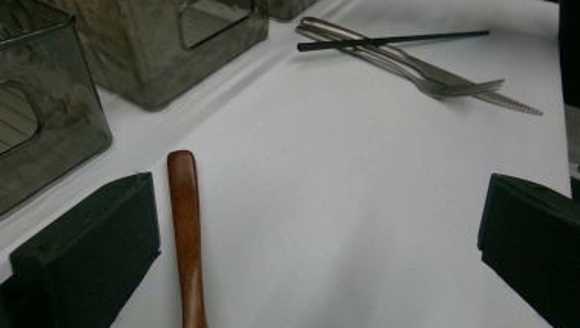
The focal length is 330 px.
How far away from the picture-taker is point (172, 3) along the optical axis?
0.645 ft

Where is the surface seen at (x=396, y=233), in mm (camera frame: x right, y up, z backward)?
(58, -38, -181)

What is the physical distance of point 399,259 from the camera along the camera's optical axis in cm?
17.1

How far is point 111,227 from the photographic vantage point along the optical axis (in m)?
0.066

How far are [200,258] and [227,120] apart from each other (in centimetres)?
10.4

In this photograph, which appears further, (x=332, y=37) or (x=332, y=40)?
(x=332, y=37)

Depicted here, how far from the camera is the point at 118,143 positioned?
20.6 cm

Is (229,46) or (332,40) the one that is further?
(332,40)

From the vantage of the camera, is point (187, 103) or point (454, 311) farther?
point (187, 103)

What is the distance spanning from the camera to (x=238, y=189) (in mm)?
192

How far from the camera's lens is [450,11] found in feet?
1.318

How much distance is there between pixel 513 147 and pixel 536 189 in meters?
0.198

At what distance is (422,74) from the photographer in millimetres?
291

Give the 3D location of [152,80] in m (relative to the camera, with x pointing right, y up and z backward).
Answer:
(-0.089, 0.054, -0.213)

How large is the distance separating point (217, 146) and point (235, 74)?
0.083 meters

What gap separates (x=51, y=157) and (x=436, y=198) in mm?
217

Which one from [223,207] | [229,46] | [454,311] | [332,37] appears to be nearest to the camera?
[454,311]

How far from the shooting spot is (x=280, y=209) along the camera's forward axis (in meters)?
0.185

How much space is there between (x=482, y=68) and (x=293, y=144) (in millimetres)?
218

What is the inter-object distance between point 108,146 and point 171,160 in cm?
4.5

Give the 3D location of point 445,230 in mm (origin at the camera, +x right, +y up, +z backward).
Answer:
(87, -37, -185)

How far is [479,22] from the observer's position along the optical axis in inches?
15.29

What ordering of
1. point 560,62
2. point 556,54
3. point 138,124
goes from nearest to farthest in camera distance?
point 138,124, point 556,54, point 560,62
